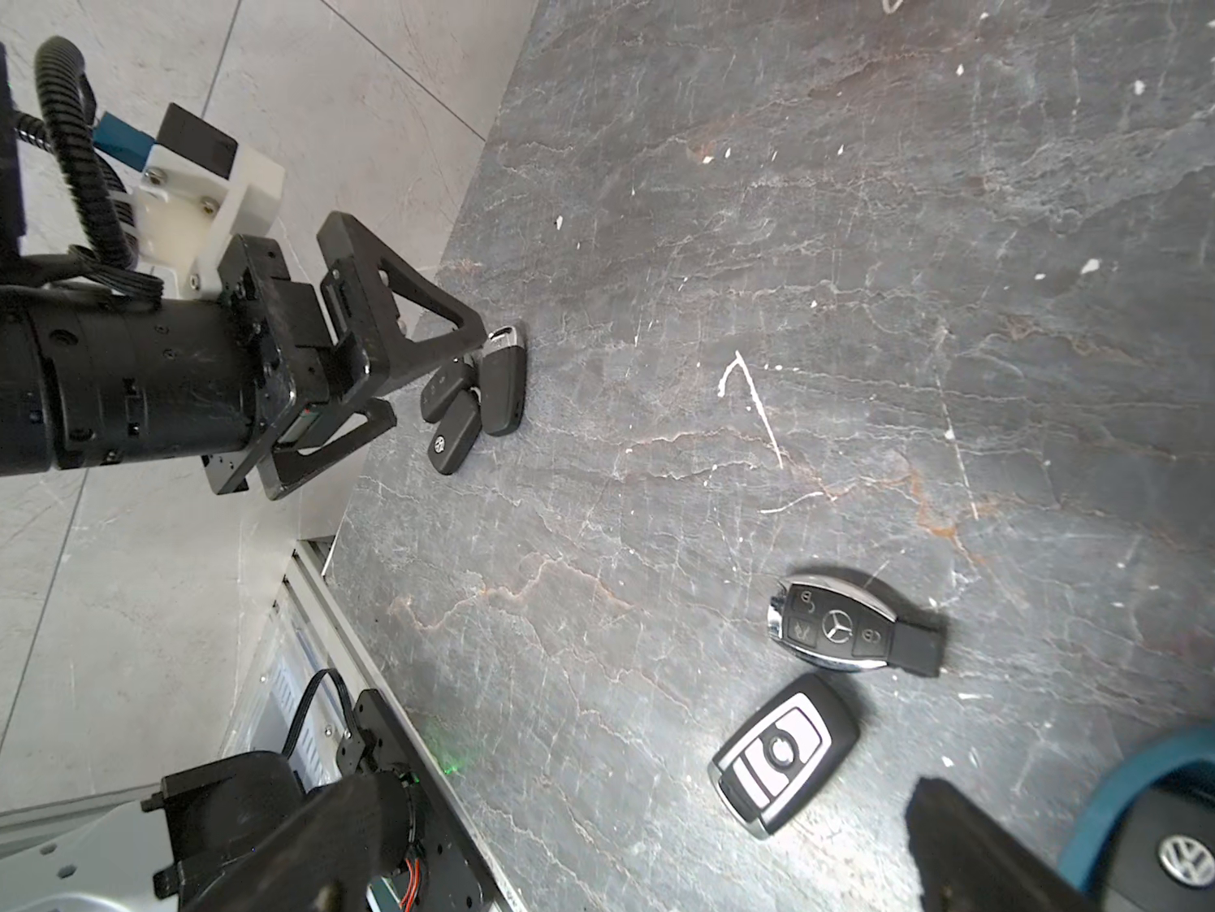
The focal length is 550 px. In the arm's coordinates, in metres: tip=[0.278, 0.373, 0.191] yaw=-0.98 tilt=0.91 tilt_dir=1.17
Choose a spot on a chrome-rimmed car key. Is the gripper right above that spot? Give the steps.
Chrome-rimmed car key: at (845, 628)
Where the gripper would land: (887, 707)
Offset right in the picture ≈ -0.010 m
Offset up in the picture ≈ 0.031 m
Picture right, in the arm's axes = (cos(yaw), sin(yaw)) = (cos(-0.98), sin(-0.98)) = (0.557, -0.830)
Picture up, in the arm's axes = (-sin(yaw), cos(yaw)) = (0.830, 0.557)
Move = offset right × picture right + offset up × picture up = -0.010 × (0.557, -0.830) + 0.031 × (0.830, 0.557) = (0.020, 0.026) m
Goal = tip + move = (0.278, 0.373) + (0.020, 0.026) = (0.298, 0.399) m
Length of the move = √(0.020² + 0.026²) = 0.033 m
Lined up (within 0.02 m)? 0.033 ≥ 0.02, so no
